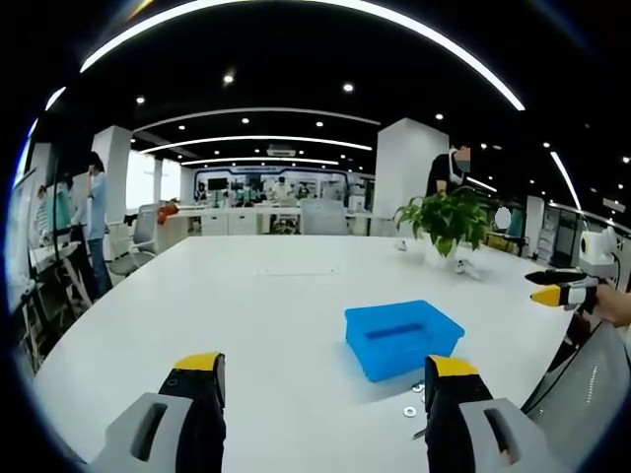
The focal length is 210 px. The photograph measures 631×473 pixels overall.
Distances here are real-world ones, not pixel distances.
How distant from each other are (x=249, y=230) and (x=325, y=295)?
2274 millimetres

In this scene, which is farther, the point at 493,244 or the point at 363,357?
the point at 493,244

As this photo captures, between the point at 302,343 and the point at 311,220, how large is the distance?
1535 millimetres

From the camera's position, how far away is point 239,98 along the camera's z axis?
7.729 feet

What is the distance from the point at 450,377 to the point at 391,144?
3572 millimetres

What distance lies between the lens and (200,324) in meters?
0.31

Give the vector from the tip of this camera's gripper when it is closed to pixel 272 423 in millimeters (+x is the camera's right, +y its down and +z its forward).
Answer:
(-62, 120, 50)

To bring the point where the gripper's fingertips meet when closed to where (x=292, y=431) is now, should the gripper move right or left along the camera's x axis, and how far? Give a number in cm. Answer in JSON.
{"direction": "left", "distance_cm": 3.9}

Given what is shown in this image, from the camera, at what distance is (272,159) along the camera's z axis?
483.8 centimetres

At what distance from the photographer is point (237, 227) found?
2439mm

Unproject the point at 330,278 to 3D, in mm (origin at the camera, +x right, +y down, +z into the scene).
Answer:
(11, 60, 582)

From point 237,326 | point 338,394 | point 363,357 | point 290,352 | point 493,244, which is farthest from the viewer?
point 493,244

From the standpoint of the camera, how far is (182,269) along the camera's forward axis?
0.54 meters

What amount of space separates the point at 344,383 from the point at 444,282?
51.5 cm

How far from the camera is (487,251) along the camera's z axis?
1171mm

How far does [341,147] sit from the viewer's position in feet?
16.02

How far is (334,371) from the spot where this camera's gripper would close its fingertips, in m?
0.17

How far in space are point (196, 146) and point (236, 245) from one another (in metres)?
5.27

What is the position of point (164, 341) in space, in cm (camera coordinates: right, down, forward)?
(-27.0, 14.0, 24.6)

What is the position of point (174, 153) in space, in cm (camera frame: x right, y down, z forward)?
(-426.9, -290.1, 411.8)

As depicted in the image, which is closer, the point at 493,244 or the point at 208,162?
the point at 493,244

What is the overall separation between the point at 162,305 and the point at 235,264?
0.30 m

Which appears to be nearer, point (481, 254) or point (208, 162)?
point (481, 254)

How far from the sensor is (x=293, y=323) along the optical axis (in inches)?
14.22

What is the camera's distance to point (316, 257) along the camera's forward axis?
2.519ft

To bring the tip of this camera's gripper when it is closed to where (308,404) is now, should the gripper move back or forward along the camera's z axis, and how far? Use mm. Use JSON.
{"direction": "forward", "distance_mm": 82}

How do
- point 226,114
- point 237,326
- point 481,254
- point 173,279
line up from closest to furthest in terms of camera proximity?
1. point 237,326
2. point 173,279
3. point 481,254
4. point 226,114
